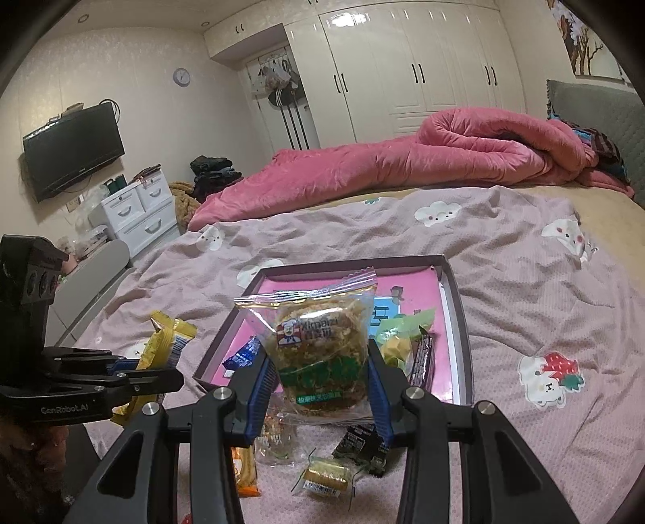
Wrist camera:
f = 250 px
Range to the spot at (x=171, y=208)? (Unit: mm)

1439 mm

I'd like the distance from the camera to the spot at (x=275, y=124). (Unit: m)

2.855 m

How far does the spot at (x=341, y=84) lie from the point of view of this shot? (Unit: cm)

189.4 cm

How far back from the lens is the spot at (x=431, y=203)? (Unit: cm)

46.1 cm

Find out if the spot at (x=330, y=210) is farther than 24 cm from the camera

yep

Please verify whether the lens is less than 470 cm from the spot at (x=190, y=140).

yep

